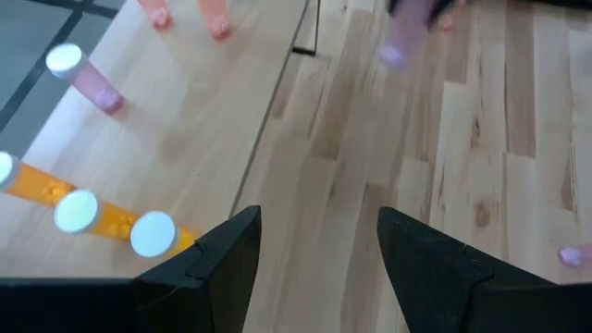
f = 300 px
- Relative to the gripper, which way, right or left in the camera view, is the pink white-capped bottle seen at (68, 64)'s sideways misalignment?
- Left
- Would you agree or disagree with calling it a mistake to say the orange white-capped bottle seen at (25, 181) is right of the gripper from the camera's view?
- Agree
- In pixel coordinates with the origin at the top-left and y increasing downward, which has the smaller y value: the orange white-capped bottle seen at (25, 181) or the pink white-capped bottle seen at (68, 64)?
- The pink white-capped bottle
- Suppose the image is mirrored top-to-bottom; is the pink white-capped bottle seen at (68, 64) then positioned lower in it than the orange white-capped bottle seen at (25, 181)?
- Yes
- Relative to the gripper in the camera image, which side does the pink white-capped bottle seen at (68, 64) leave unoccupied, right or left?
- Right
